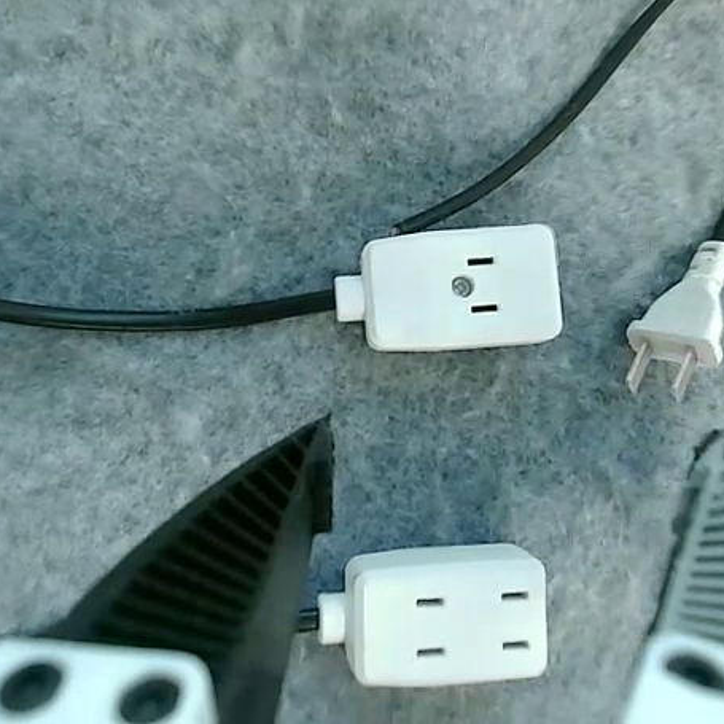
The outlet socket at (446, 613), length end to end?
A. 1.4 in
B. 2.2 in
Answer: B. 2.2 in
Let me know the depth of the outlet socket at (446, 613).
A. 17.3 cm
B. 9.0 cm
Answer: A. 17.3 cm
